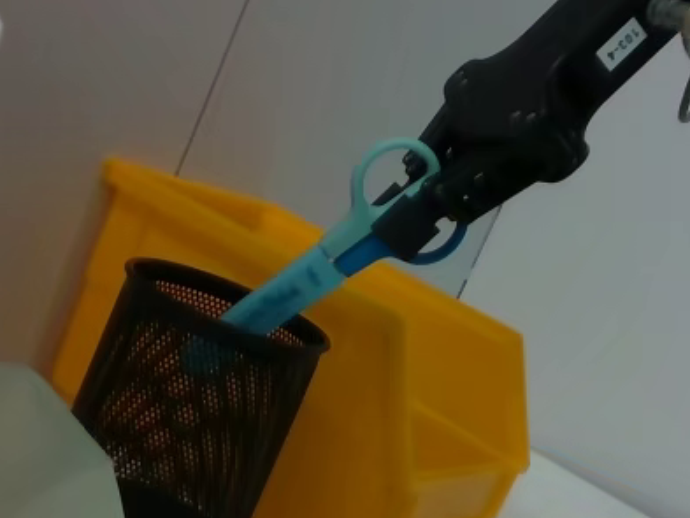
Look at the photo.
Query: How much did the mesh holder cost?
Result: Can't tell from the photo.
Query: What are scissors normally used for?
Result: They are used for cutting things such as paper.
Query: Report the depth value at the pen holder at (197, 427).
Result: 38.7 cm
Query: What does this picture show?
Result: A black robotic gripper holds a pair of blue scissors with the blade end in a black mesh holder, in front of a yellow plastic bin.
